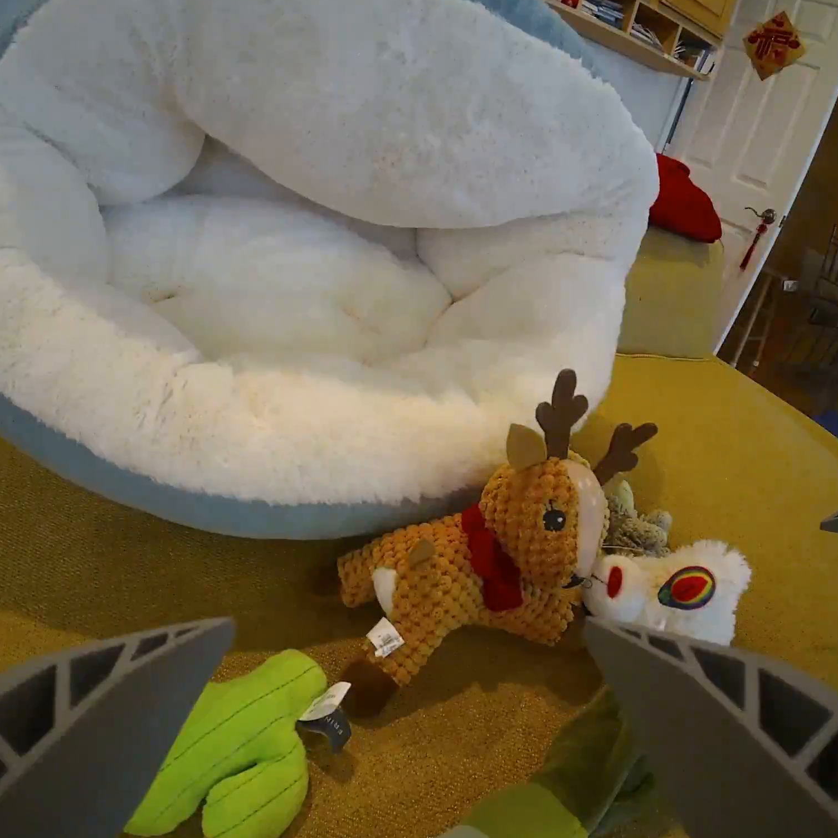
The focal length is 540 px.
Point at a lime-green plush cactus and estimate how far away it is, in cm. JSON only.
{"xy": [238, 755], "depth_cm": 21.2}
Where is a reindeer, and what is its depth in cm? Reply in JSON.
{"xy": [505, 564], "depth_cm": 28.2}
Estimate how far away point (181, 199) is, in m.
0.411
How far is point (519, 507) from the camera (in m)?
0.268
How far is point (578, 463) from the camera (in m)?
0.282
